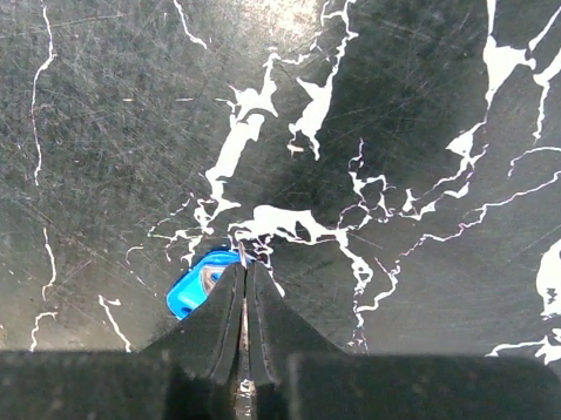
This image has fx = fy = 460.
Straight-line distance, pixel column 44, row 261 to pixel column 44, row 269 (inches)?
0.3 in
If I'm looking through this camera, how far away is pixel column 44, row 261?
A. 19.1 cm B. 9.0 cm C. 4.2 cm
A
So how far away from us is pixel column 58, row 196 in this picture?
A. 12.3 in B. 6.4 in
B
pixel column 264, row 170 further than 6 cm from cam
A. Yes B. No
A
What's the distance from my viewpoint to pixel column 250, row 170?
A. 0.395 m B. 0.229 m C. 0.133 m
C
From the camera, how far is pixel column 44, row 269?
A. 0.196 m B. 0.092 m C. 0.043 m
A
